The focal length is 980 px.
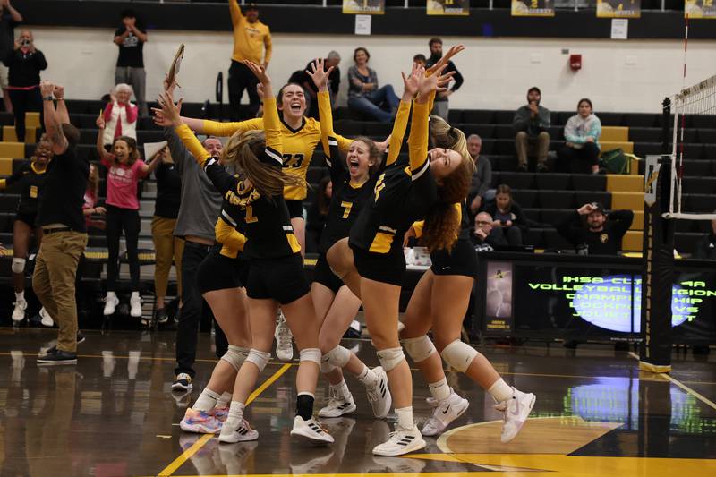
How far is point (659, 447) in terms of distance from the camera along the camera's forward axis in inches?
247

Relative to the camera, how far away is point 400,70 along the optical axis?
59.0 feet

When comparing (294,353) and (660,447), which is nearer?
(660,447)

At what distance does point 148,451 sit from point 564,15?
47.4ft

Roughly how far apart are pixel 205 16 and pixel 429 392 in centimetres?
1210

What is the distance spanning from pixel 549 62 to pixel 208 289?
13132 mm

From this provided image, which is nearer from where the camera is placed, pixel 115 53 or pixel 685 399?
pixel 685 399

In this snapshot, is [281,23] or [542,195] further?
[281,23]

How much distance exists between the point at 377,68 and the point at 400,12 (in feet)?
3.69

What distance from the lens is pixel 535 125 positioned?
52.9 feet

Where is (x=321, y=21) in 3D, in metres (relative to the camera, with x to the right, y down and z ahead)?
(-0.68, -4.07, 18.27)

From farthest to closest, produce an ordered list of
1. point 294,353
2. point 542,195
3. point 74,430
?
1. point 542,195
2. point 294,353
3. point 74,430

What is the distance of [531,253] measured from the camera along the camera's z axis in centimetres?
1145

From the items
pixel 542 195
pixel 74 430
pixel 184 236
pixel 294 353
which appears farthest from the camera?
pixel 542 195

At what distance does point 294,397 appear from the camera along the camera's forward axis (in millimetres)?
7621

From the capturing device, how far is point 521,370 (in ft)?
31.1

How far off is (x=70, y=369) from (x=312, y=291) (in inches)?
116

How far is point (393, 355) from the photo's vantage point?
19.3 feet

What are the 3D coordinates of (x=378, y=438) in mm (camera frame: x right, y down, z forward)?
(130, 1293, 6297)

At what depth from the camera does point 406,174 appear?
5793 millimetres

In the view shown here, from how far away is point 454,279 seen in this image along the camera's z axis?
20.5 feet

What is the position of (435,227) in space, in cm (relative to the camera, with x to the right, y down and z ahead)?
(48, -7, 607)

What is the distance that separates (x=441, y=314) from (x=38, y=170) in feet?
21.6
